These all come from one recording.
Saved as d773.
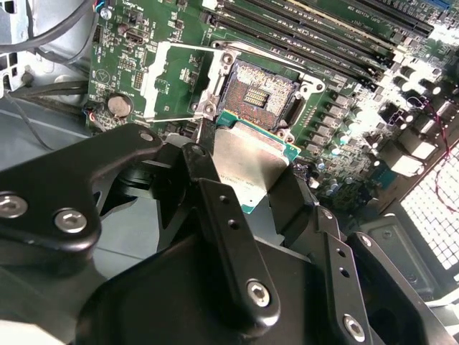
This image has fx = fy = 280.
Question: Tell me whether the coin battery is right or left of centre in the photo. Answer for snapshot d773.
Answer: left

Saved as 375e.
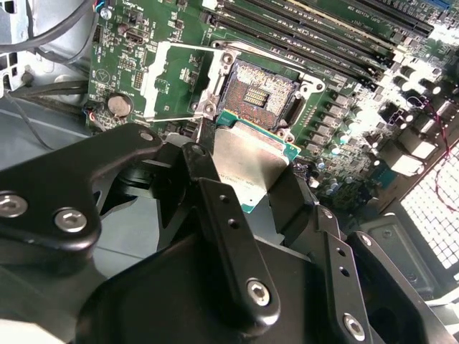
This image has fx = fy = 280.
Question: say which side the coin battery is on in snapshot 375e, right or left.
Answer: left

